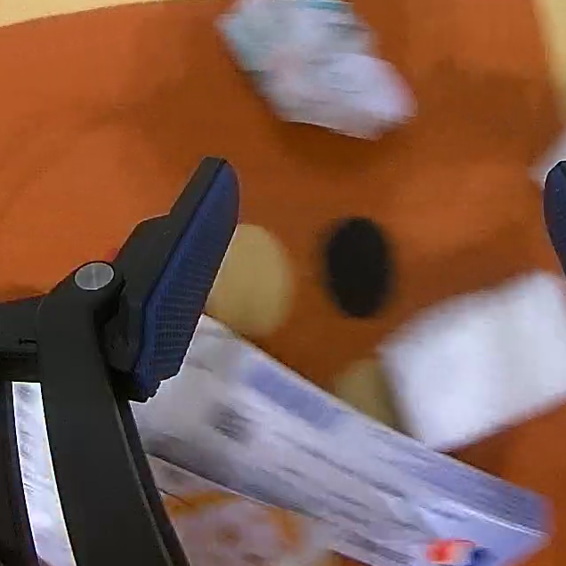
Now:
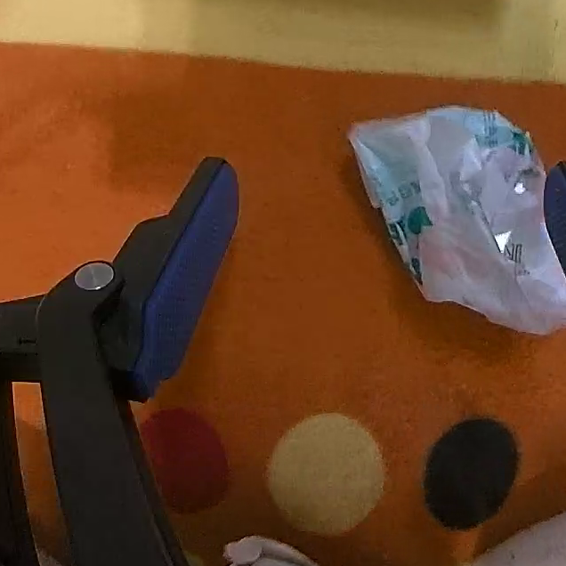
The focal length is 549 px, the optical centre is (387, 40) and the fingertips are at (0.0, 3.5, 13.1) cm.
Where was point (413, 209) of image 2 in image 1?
[269, 62]
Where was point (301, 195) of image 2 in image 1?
[202, 74]
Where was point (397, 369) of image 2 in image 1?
[280, 181]
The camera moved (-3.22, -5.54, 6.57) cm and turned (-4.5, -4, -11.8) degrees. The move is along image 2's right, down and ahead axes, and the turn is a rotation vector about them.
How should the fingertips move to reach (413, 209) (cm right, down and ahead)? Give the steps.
Match in image 1: (269, 62)
Lens distortion: small
Corrected for the turn = (269, 62) rotated by (4.5, 4, 11.8) degrees = (311, -1)
Disparity in y = -1 - 209 = -210 px
Pixels from centre = -1 - 40 = -41 px
Depth = (focal length * move down - pixels from centre * move ahead) / disparity = (549 * (-5.54) - (-41) * 6.57) / (-210) = (-3041.46 - (-269.37)) / (-210) = -2772.09 / (-210) = 13.2 cm
Right of the camera = (x - centre x) * depth / focal length = (413 - 387) * 13.2 / 549 = 0.6 cm
Down from the camera = (y - centre y) * depth / focal length = (209 - 40) * 13.2 / 549 = 4.1 cm
From the fingertips = (right, down, depth) - fingertips = (0.6, 4.1, 13.2) - (0.0, 3.5, 13.1) = (0.6, 0.6, 0.1) cm
If I closed now, would that point be between the fingertips? yes
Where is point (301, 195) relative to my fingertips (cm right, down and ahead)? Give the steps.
Match in image 1: (202, 74)
Lens distortion: small
Corrected for the turn = (202, 74) rotated by (4.5, 4, 11.8) degrees = (245, -3)
Disparity in y = -3 - 195 = -198 px
Pixels from centre = -3 - 40 = -43 px
Depth = (focal length * move down - pixels from centre * move ahead) / disparity = (549 * (-5.54) - (-43) * 6.57) / (-198) = (-3041.46 - (-282.51)) / (-198) = -2758.95 / (-198) = 13.9 cm
Right of the camera: about -2.3 cm
Down from the camera: about 4.1 cm
From the fingertips = (right, down, depth) - fingertips = (-2.3, 4.1, 13.9) - (0.0, 3.5, 13.1) = (-2.3, 0.6, 0.8) cm
If I closed now, would that point be between the fingertips? maybe
